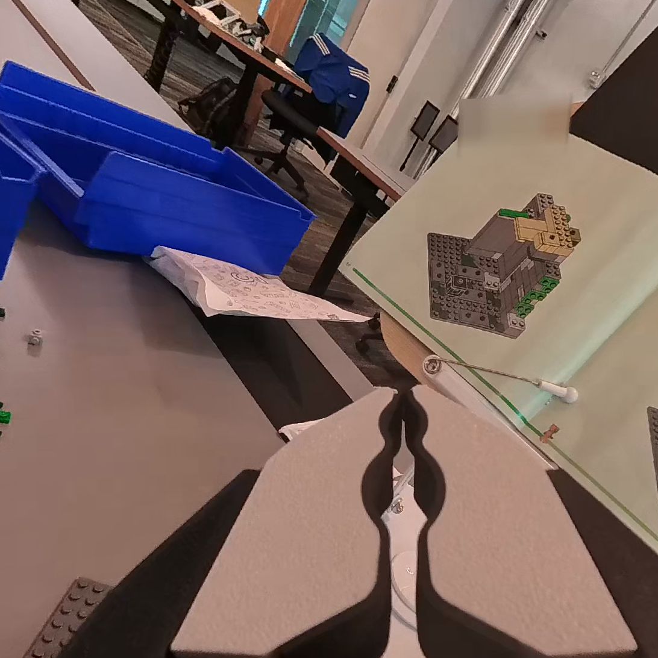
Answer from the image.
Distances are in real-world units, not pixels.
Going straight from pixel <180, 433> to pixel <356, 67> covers 4522 millimeters.
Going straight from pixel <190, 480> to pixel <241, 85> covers 3431 millimeters.
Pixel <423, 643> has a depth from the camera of 67 millimeters.
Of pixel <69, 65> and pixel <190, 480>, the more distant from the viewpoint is pixel <69, 65>.
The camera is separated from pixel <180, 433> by 408 millimeters.
